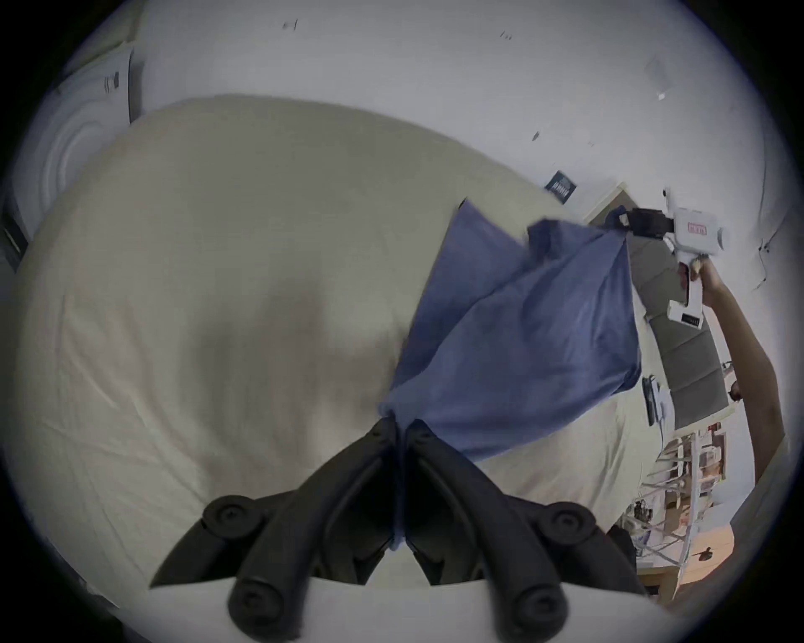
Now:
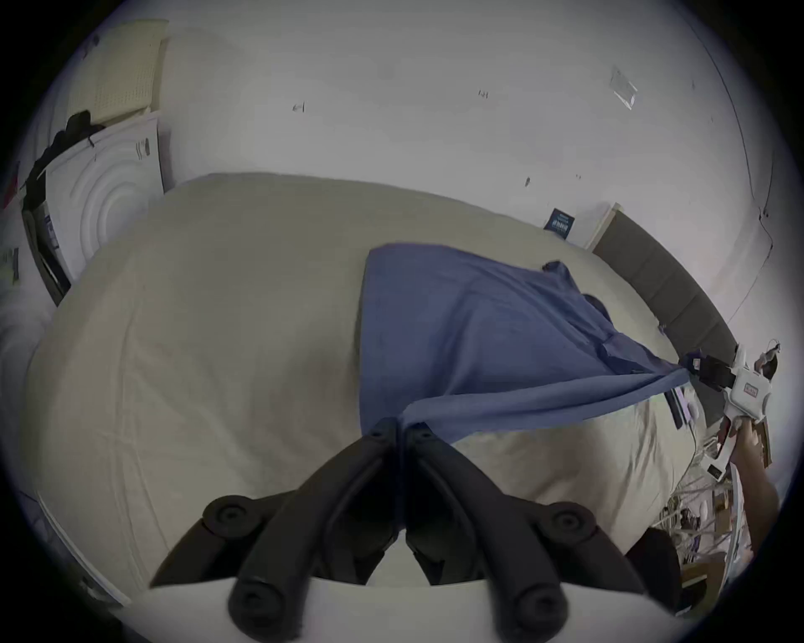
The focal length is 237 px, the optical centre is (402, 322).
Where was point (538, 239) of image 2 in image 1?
[538, 198]
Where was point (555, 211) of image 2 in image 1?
[559, 174]
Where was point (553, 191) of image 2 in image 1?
[560, 153]
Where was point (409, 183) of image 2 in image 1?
[405, 115]
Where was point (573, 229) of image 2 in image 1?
[573, 196]
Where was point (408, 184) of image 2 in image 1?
[403, 116]
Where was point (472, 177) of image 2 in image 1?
[477, 120]
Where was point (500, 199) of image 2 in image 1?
[503, 148]
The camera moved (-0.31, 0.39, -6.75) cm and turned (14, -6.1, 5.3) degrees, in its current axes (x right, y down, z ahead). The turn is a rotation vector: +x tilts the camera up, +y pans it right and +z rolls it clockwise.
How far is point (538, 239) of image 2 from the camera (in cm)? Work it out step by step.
Match in image 1: (538, 198)
Lens distortion: too large to triangulate
Estimated depth: about 79.5 cm
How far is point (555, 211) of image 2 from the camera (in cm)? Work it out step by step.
Match in image 1: (559, 174)
Lens distortion: too large to triangulate
Estimated depth: about 95.4 cm
